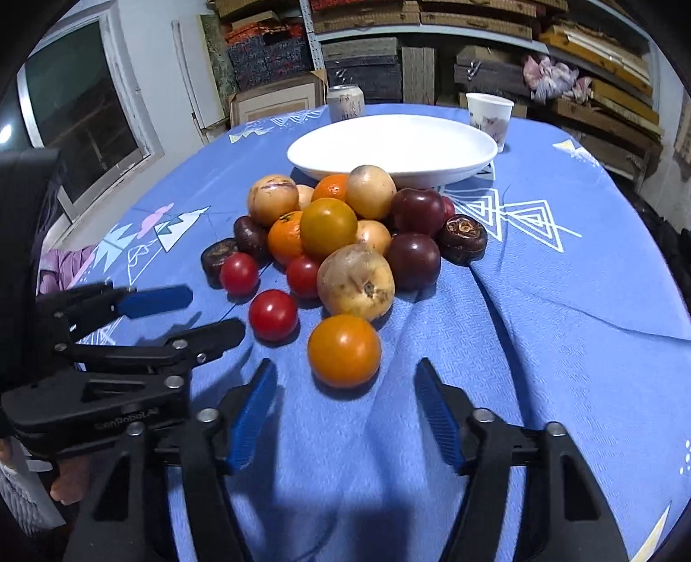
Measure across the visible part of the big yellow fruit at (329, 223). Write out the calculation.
Real size ≈ 3.7 cm
Edge pixels: (301, 239), (353, 211)
Apparent size = √((353 − 301)² + (239 − 211)²) = 59 px
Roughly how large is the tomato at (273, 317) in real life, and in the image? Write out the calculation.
Real size ≈ 3.1 cm
Edge pixels: (273, 289), (273, 341)
Apparent size = 341 − 289 = 52 px
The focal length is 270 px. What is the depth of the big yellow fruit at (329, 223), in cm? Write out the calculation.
Depth = focal length × real size ÷ apparent size = 270 × 3.7 ÷ 59 = 16.9 cm
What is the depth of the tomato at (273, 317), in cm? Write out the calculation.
Depth = focal length × real size ÷ apparent size = 270 × 3.1 ÷ 52 = 16.1 cm
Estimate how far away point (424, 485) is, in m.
0.097
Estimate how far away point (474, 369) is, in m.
0.132
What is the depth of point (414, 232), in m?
0.164
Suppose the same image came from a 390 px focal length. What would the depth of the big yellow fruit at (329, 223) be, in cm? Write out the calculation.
Depth = focal length × real size ÷ apparent size = 390 × 3.7 ÷ 59 = 24.5 cm
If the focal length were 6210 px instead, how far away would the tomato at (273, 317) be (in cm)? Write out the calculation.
Depth = focal length × real size ÷ apparent size = 6210 × 3.1 ÷ 52 = 370.2 cm
